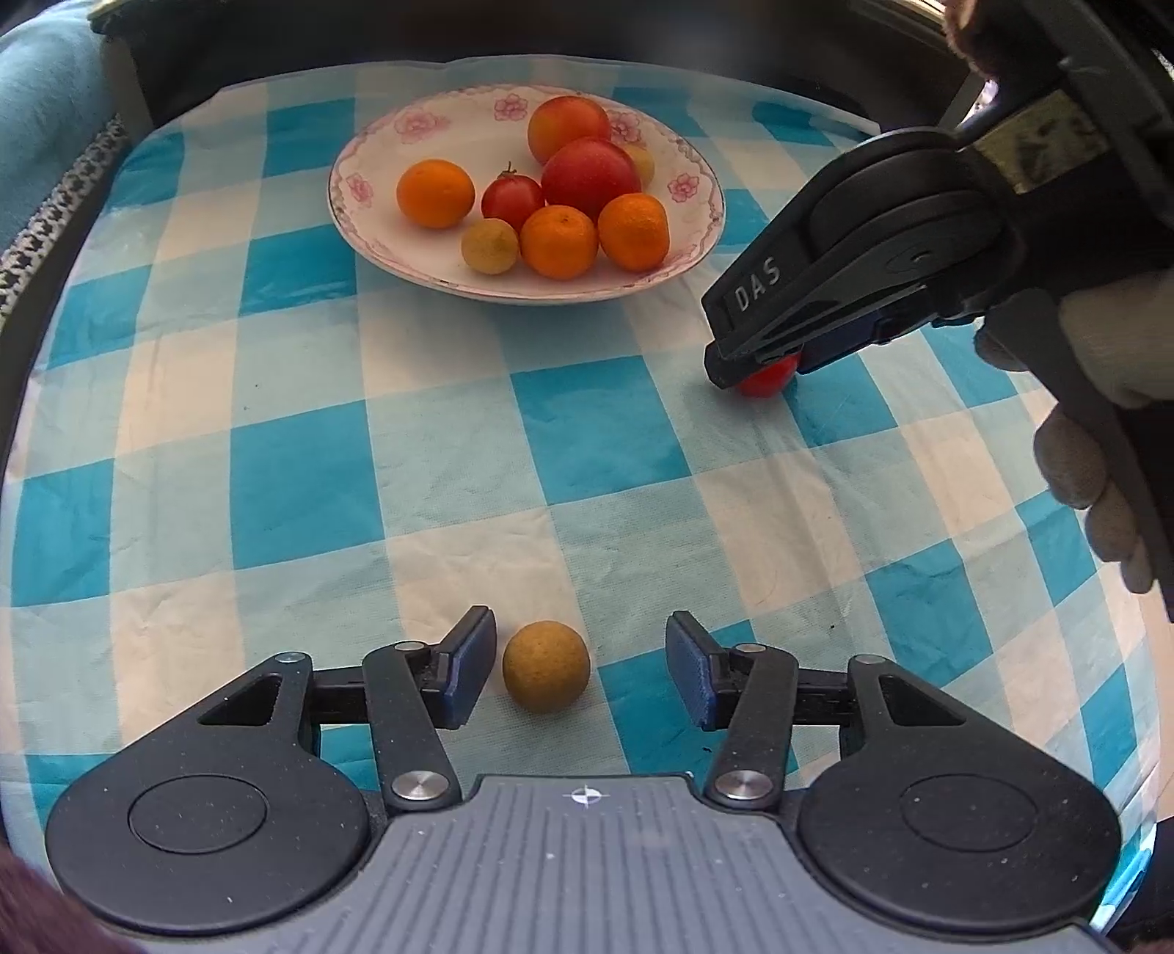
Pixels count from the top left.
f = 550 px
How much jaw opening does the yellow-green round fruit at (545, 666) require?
26 mm

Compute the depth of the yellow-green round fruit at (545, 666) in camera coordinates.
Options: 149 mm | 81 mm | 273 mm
149 mm

